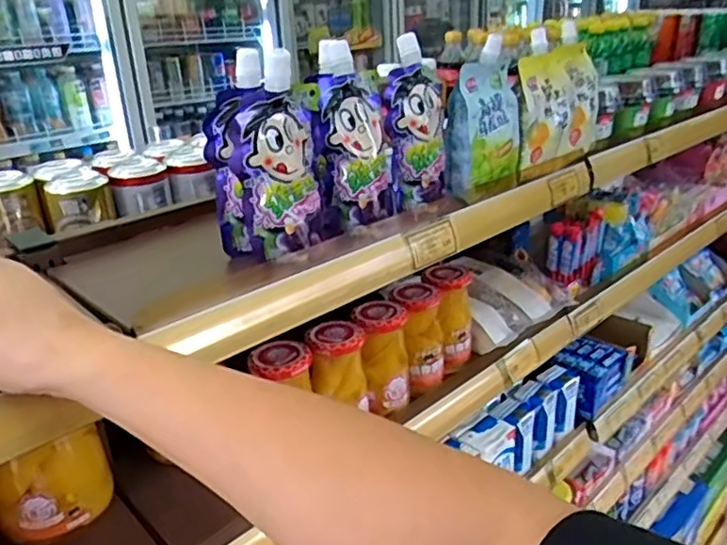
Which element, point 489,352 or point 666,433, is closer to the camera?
point 489,352

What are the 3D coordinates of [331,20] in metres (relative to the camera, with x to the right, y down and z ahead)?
(-0.132, -1.032, 2.530)

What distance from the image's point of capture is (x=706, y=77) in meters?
0.941

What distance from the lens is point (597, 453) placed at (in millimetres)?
1061

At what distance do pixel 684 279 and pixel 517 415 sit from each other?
0.604 metres

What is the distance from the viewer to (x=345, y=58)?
523 millimetres

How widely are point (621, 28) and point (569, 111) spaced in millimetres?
631

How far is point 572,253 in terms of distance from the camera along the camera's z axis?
0.869m

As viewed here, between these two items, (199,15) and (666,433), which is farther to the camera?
(199,15)

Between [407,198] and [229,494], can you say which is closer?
[229,494]

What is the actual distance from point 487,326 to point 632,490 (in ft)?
2.384

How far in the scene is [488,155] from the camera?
2.063 feet

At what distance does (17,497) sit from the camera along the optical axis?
53.1 cm

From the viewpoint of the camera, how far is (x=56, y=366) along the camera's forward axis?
12.86 inches

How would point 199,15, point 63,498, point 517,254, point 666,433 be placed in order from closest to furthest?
point 63,498
point 517,254
point 666,433
point 199,15

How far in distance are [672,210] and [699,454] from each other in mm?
736

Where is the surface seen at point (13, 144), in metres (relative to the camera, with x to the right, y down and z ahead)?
(-1.057, -0.387, 1.883)

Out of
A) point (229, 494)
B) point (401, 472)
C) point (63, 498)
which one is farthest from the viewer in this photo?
point (63, 498)

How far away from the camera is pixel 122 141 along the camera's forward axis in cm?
202.8

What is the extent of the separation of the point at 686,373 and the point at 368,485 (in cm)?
114.2

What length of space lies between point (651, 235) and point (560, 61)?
0.442 meters

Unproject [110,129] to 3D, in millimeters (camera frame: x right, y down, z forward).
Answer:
(-828, -469, 2037)

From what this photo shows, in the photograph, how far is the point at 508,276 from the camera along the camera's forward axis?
0.892 metres
